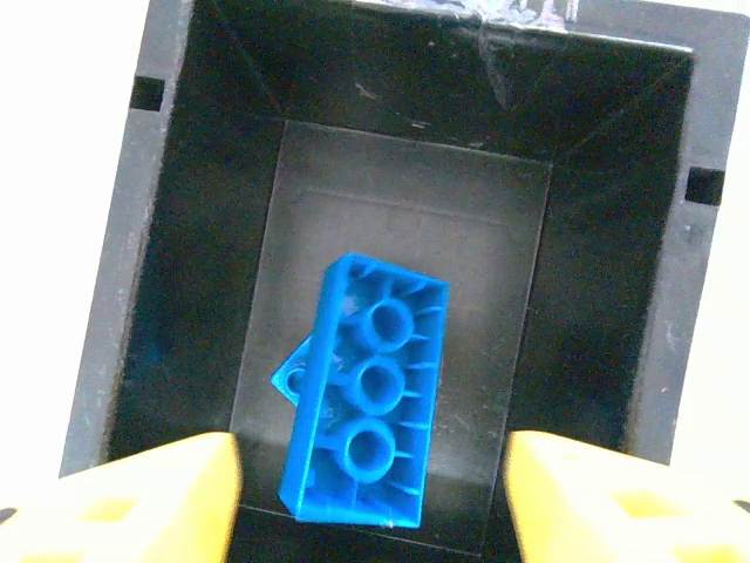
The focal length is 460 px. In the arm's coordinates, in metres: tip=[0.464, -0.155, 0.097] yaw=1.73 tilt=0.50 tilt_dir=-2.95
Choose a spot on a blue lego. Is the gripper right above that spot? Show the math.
Blue lego: pixel (387, 380)
Spot straight below the gripper: (373, 417)
Error right in the picture ≈ 0.005 m
Error up in the picture ≈ 0.009 m
Picture right, in the arm's axes = (cos(yaw), sin(yaw)) = (cos(1.73), sin(1.73)) = (-0.159, 0.987)
Picture up, in the arm's axes = (-sin(yaw), cos(yaw)) = (-0.987, -0.159)
Move = error right * picture right + error up * picture up = 0.005 * (-0.159, 0.987) + 0.009 * (-0.987, -0.159) = (-0.010, 0.004) m
Target = tip + move = (0.464, -0.155) + (-0.010, 0.004) = (0.454, -0.151) m
Length of the move = sqrt((-0.010)^2 + 0.004^2) = 0.011 m
Lined up (within 0.02 m)? 0.011 < 0.02, so yes
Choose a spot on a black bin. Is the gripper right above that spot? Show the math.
Black bin: pixel (524, 153)
Spot straight below the gripper: (373, 417)
Error right in the picture ≈ 0.053 m
Error up in the picture ≈ 0.082 m
Picture right, in the arm's axes = (cos(yaw), sin(yaw)) = (cos(1.73), sin(1.73)) = (-0.159, 0.987)
Picture up, in the arm's axes = (-sin(yaw), cos(yaw)) = (-0.987, -0.159)
Move = error right * picture right + error up * picture up = 0.053 * (-0.159, 0.987) + 0.082 * (-0.987, -0.159) = (-0.089, 0.039) m
Target = tip + move = (0.464, -0.155) + (-0.089, 0.039) = (0.375, -0.116) m
Length of the move = sqrt((-0.089)^2 + 0.039^2) = 0.097 m
Lined up (within 0.02 m)? 0.097 >= 0.02, so no
